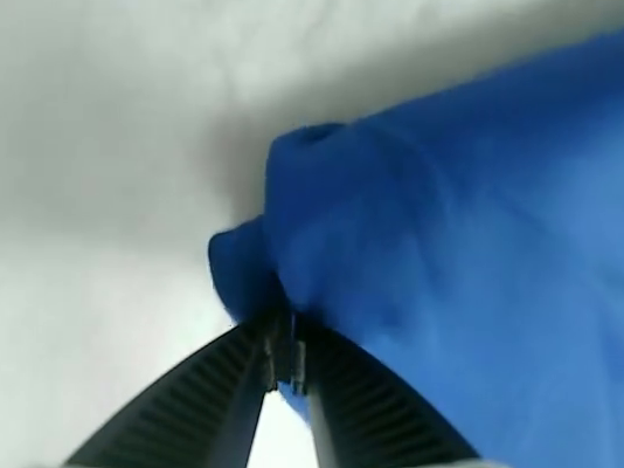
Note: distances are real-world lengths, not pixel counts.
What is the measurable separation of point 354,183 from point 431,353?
54 millimetres

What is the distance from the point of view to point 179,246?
144 millimetres

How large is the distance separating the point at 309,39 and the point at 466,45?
0.121 feet

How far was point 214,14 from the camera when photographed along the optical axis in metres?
0.121

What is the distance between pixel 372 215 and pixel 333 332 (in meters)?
0.029

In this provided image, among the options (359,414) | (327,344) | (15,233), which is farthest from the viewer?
(15,233)

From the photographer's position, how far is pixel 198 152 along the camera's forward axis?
13.3 cm

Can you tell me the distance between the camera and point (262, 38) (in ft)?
0.404

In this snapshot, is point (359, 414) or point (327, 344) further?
point (327, 344)

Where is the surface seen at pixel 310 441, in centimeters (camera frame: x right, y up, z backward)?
(-0.1, -6.6, -16.7)

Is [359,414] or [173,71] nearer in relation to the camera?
[359,414]

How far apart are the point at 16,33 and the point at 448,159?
0.338 feet

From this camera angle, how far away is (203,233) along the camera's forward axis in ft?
0.465

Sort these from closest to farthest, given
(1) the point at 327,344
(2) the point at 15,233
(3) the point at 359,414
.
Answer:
(3) the point at 359,414 → (1) the point at 327,344 → (2) the point at 15,233

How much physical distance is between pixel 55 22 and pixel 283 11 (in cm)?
5.2

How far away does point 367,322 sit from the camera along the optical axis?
0.437 ft

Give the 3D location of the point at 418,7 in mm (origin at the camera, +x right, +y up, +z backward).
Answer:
(24, 51, -121)

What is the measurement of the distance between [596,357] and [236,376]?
0.107 m

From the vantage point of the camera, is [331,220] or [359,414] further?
[331,220]

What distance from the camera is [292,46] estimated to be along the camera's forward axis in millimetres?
124

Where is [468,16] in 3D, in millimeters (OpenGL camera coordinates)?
(36, 50, -122)

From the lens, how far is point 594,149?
12.3cm

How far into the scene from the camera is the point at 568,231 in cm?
13.2
